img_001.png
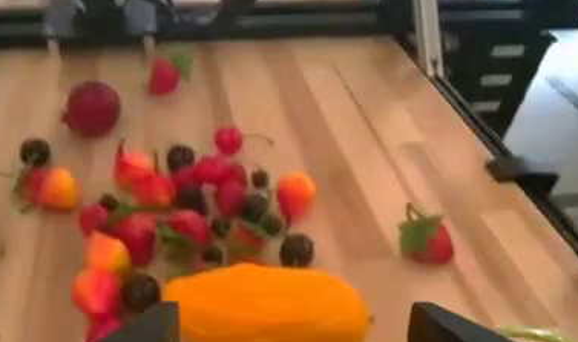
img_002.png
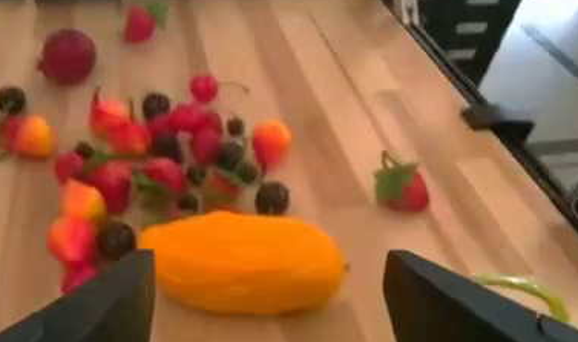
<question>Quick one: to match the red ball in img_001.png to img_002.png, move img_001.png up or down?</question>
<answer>up</answer>
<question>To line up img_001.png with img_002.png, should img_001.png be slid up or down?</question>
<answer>up</answer>
